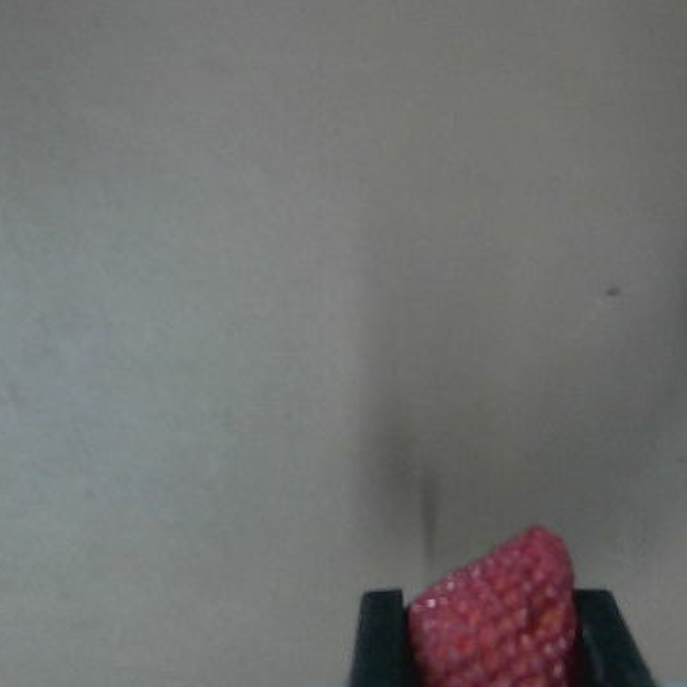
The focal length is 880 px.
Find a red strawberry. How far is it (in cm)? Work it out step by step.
Location: (495, 625)
Endpoints: (415, 663), (572, 650)
Size in pixels = √((572 - 415)² + (663 - 650)²) = 158 px
True size ≈ 2.4 cm
Depth = focal length × true size / size in pixels = 880 × 2.4 / 158 = 13.4 cm
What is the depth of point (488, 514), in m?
0.20
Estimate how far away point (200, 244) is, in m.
0.18
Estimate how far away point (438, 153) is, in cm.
18.0
